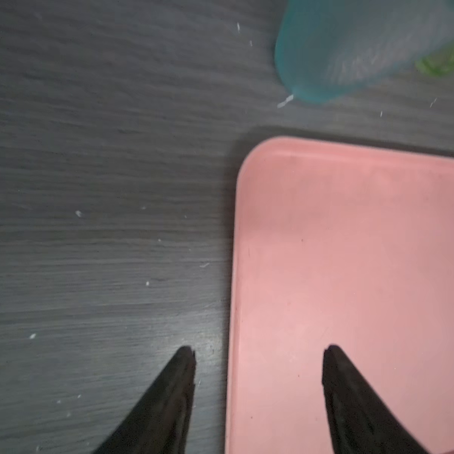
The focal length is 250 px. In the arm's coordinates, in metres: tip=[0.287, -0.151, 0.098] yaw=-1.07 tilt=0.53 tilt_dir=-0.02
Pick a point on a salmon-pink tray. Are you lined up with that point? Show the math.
Salmon-pink tray: pixel (405, 257)
Where the gripper would land: (218, 290)
Error right in the image ~ 0.167 m
Error up in the image ~ 0.015 m
Image right, in the arm's axes = (cos(yaw), sin(yaw)) = (cos(-1.07), sin(-1.07)) = (0.480, -0.877)
Image up, in the arm's axes = (-sin(yaw), cos(yaw)) = (0.877, 0.480)
Move = error right * image right + error up * image up = 0.167 * (0.480, -0.877) + 0.015 * (0.877, 0.480) = (0.093, -0.139) m
New position = tip + move = (0.287, -0.151) + (0.093, -0.139) = (0.380, -0.290) m
Distance to move = sqrt(0.093**2 + (-0.139)**2) = 0.167 m
Lined up (within 0.02 m)? 0.167 >= 0.02, so no
